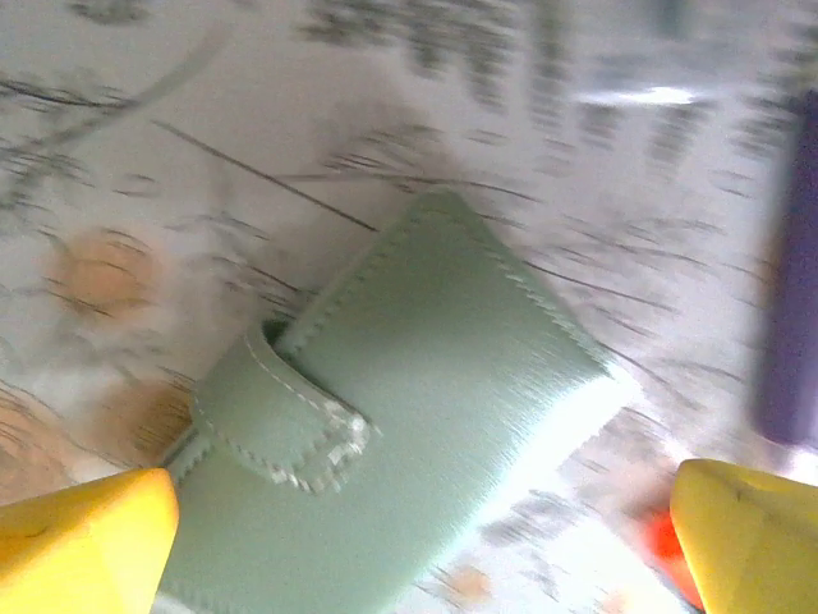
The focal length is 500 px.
Is the gripper's right side, from the camera's view, the side facing the purple pen near 793,308? yes
If the gripper swept sideways toward the purple pen near 793,308, which of its sides, left or right, would the gripper reach last, as seen from the camera? right
